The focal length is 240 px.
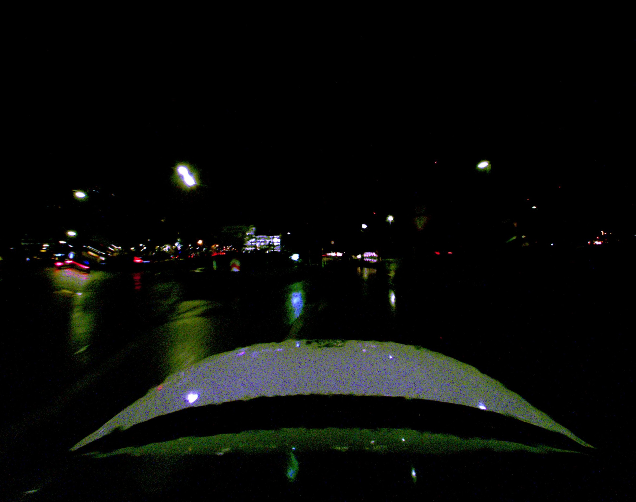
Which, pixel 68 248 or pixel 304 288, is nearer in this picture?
pixel 304 288

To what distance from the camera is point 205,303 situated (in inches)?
283

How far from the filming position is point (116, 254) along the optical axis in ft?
118

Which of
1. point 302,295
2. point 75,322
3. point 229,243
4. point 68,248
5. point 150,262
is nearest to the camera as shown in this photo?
point 75,322

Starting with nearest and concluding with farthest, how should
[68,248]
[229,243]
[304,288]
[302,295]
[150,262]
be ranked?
[302,295], [304,288], [229,243], [150,262], [68,248]

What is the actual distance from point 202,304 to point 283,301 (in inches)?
93.5

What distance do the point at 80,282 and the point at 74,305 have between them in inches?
1459

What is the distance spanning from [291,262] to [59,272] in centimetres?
2898

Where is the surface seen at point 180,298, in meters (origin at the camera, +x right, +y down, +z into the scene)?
(-4.88, 1.65, 8.19)

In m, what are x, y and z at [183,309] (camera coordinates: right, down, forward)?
(-3.78, 1.61, 6.48)

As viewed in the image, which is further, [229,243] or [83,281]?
[83,281]

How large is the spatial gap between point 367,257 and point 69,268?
3765cm

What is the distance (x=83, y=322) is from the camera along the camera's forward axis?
5.36 metres

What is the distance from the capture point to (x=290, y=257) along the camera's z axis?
33374 mm

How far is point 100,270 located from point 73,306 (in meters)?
37.3

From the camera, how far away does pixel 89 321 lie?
213 inches

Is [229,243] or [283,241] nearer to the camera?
[229,243]

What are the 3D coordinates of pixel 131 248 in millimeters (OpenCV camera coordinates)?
(-29818, -237, 37252)

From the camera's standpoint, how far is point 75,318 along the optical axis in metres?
5.77

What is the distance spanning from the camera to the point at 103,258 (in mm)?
35073

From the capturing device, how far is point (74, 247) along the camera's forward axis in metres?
33.0

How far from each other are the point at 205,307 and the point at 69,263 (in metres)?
37.1

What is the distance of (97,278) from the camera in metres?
34.6
